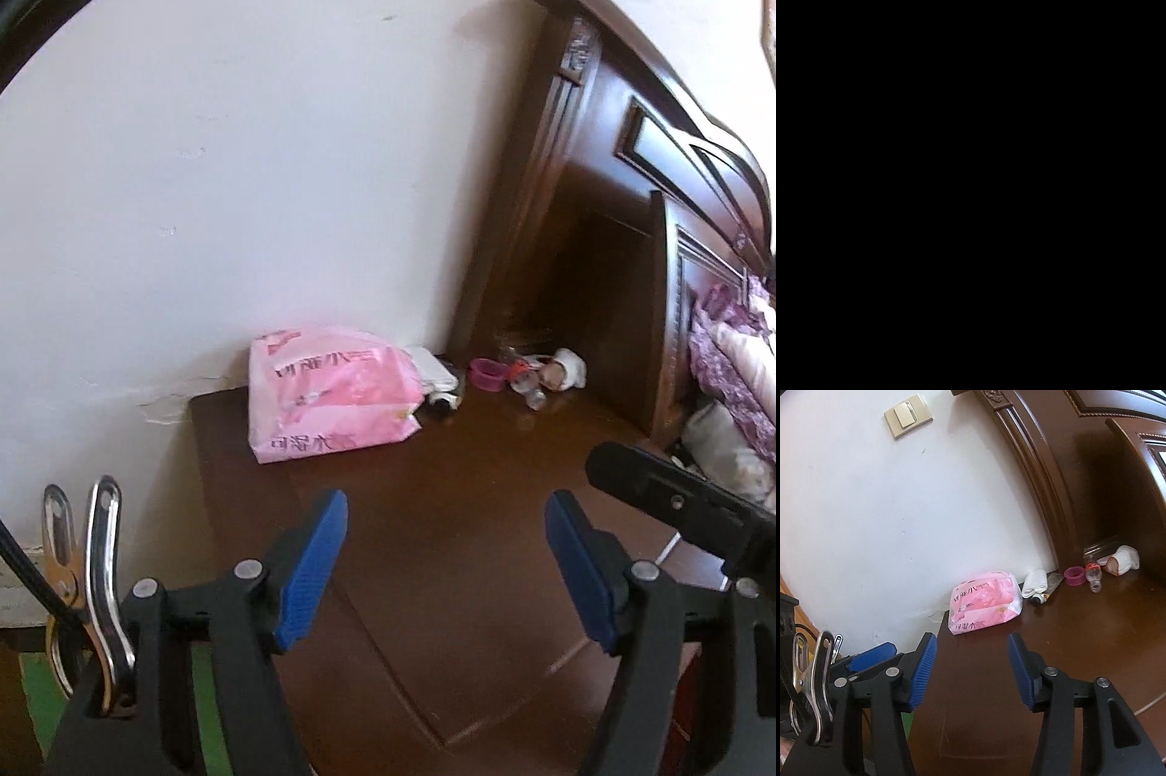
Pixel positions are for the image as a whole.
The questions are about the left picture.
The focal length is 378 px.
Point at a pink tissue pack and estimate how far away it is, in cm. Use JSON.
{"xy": [329, 393], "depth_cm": 27.2}
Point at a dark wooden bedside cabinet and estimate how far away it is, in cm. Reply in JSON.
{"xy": [459, 468], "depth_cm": 31.0}
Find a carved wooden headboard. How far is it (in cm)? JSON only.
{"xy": [674, 160], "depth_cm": 41.6}
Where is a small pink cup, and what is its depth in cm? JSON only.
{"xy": [485, 373], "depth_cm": 42.9}
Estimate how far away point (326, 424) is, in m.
0.273
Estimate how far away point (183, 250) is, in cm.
22.1
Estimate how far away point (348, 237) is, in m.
0.301
